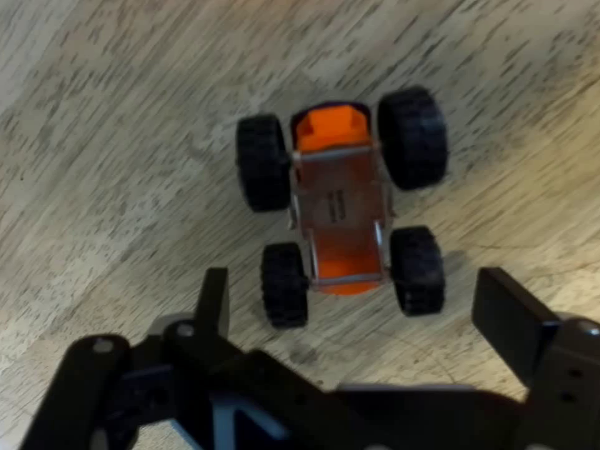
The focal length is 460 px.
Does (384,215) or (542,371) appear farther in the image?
(384,215)

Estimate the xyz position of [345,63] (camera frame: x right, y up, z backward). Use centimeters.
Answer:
(1.4, 5.2, -14.8)

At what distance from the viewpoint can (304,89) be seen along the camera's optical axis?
0.152 meters

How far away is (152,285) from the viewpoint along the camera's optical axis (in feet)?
0.642

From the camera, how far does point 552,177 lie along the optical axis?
164 mm

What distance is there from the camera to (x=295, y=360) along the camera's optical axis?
0.212m

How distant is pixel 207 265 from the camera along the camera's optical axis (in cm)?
18.9

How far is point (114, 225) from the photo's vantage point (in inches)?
7.15

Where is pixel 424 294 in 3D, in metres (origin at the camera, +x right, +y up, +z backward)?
(0.037, -0.021, -0.141)

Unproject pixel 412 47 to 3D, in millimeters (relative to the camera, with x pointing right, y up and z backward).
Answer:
(35, 55, -145)

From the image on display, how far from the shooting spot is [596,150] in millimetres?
159

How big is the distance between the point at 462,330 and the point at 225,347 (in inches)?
4.93

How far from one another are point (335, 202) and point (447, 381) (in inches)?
4.76

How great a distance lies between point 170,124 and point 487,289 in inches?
4.79

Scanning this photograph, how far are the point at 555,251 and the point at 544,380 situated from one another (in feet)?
0.325

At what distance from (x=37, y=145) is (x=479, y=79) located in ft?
0.516

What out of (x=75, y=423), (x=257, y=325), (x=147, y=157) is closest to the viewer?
(x=75, y=423)

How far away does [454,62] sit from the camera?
5.78 inches

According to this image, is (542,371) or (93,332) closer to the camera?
(542,371)

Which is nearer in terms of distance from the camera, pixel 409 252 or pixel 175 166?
pixel 409 252

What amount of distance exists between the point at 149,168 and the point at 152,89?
0.030 m

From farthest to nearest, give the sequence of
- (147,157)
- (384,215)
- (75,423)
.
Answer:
(147,157) > (384,215) > (75,423)

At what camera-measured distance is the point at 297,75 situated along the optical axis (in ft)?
0.494
